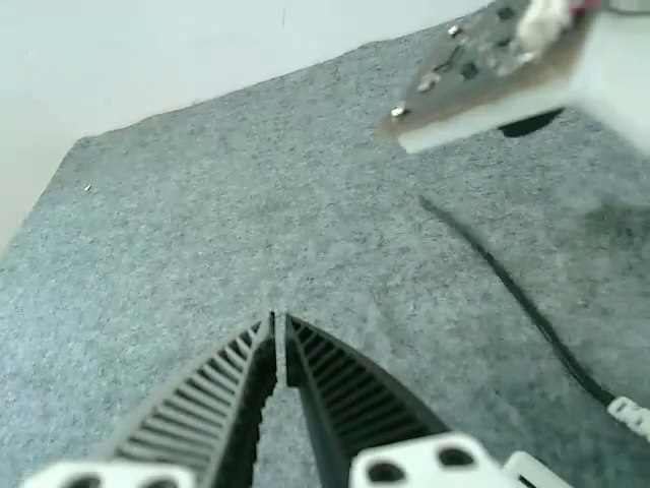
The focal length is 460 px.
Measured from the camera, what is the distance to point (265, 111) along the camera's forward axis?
0.434m

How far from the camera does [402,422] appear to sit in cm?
8.5

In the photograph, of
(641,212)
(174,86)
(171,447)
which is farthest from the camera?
(174,86)

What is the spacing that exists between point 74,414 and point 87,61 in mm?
367

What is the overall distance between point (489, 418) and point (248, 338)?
0.425ft

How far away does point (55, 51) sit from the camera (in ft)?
1.562

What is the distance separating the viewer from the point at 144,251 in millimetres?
368

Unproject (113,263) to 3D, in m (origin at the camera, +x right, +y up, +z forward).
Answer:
(-0.171, -0.016, 0.374)

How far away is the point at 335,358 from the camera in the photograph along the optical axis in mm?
107

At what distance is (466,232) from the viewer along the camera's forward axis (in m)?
0.259

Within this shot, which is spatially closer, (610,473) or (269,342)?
(269,342)

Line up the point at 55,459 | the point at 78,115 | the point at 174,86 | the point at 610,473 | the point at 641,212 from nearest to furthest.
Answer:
the point at 610,473, the point at 641,212, the point at 55,459, the point at 174,86, the point at 78,115

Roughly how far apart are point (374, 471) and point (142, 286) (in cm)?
30.6

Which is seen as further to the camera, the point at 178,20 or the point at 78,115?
the point at 78,115

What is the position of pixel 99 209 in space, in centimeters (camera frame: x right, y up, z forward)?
(-21.3, 3.3, 43.8)

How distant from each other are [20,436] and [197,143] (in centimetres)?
27.8

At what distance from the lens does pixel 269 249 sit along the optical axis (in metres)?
0.313

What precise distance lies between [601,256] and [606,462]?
0.094m

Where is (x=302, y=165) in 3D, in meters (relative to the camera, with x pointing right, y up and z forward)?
(-0.016, 0.062, 0.358)

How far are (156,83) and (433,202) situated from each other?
0.355 metres

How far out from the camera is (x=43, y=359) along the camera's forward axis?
0.334 m

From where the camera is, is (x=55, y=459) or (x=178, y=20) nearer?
(x=55, y=459)

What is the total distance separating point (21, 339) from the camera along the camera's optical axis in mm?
358
